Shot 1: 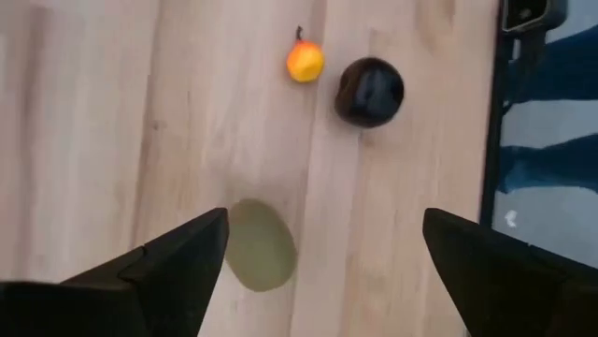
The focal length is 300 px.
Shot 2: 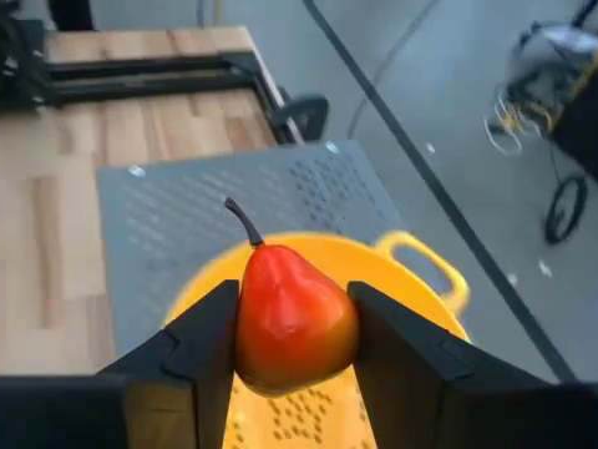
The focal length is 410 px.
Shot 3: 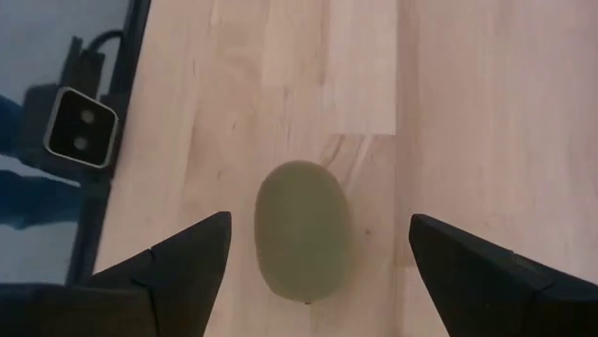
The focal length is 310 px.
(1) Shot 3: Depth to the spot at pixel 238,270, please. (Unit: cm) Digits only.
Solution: 18.9
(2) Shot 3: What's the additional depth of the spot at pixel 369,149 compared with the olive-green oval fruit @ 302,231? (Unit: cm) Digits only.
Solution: 4.9
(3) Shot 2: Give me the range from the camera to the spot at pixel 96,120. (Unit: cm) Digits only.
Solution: 54.5
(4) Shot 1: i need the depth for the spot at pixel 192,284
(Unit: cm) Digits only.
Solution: 7.9
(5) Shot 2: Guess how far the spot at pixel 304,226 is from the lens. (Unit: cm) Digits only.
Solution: 31.8
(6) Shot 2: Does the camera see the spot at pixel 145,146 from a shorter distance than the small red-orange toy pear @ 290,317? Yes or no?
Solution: no
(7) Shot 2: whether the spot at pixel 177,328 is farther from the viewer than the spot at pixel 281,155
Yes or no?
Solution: no
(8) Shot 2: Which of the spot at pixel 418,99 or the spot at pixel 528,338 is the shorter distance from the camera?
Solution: spot at pixel 528,338
